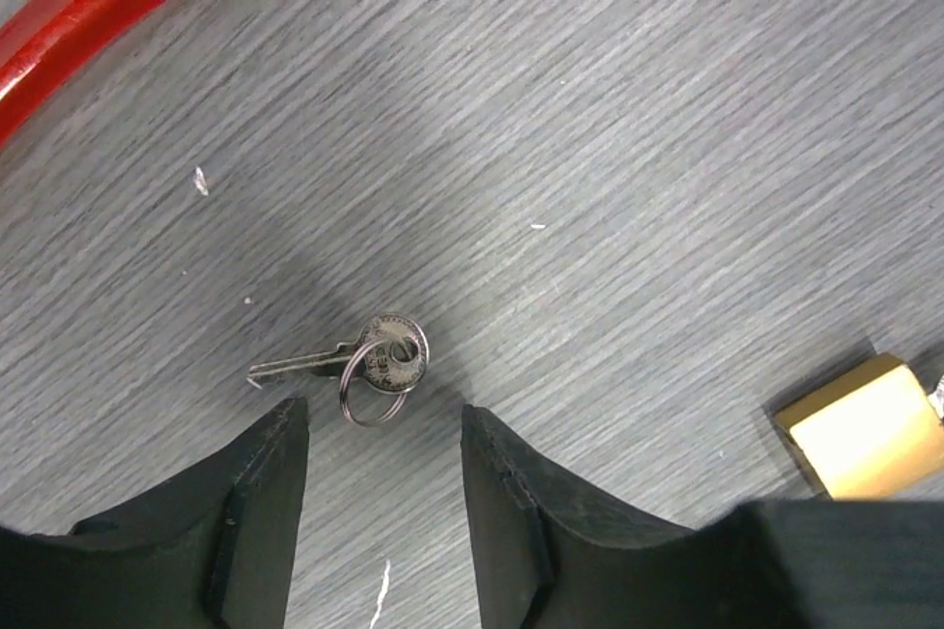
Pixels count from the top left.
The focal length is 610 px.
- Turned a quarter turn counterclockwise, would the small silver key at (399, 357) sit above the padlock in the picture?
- no
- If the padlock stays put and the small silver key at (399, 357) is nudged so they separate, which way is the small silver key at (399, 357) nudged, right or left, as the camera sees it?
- left
